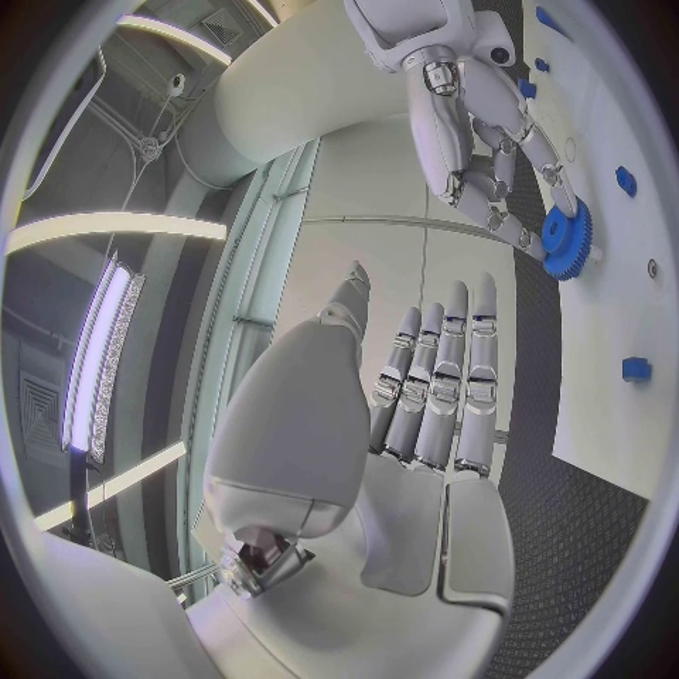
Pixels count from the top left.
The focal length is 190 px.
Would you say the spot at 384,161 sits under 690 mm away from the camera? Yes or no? No.
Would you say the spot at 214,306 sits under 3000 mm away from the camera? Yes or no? Yes.
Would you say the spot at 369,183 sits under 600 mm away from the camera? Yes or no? No.
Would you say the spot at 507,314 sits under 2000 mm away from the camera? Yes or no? Yes.
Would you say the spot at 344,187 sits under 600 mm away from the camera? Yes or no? No.
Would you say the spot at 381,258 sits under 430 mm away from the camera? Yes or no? No.
